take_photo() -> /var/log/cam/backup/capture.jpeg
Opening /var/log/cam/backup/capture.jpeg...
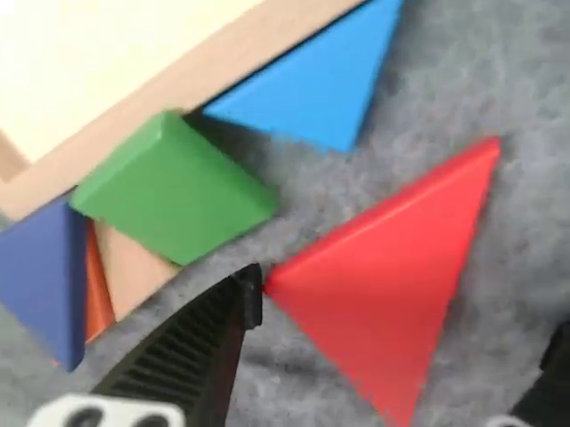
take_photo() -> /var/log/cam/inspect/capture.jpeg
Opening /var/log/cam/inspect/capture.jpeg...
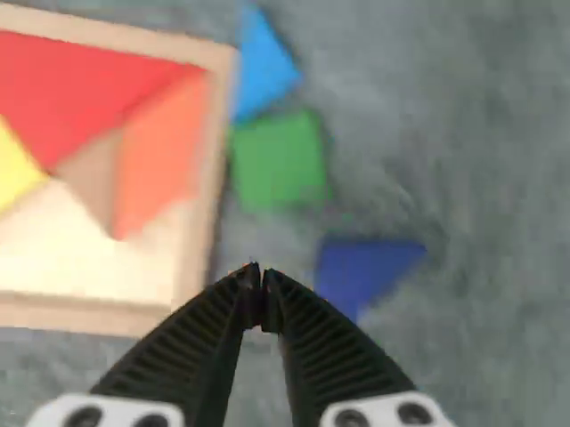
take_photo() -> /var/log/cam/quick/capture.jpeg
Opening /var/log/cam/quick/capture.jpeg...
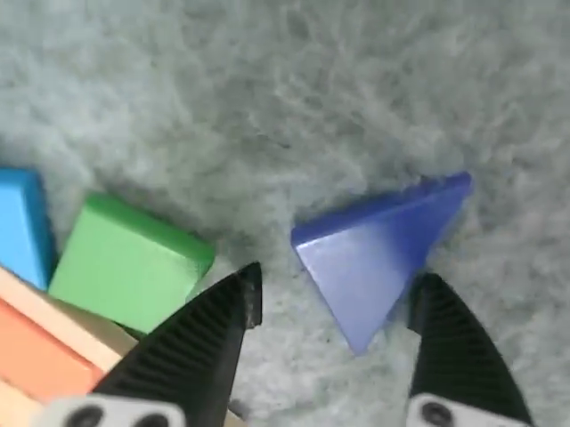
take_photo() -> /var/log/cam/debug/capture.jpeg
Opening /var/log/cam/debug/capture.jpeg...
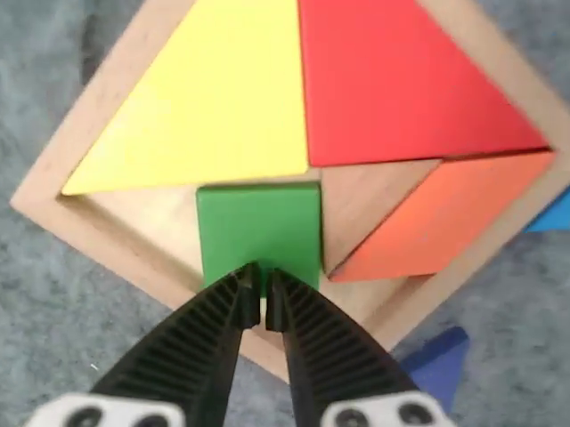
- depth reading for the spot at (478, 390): 0.16 m
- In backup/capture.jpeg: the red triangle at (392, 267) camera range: 0.11 m
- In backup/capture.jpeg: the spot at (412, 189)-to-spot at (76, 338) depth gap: 0.04 m
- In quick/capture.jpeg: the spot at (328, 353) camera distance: 0.14 m
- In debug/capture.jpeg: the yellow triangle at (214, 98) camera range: 0.11 m
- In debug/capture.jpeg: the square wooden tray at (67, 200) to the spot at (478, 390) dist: 0.17 m
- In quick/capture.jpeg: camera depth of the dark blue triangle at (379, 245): 0.11 m
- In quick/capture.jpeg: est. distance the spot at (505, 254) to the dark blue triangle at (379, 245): 0.04 m
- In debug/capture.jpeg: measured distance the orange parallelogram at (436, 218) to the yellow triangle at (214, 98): 0.08 m
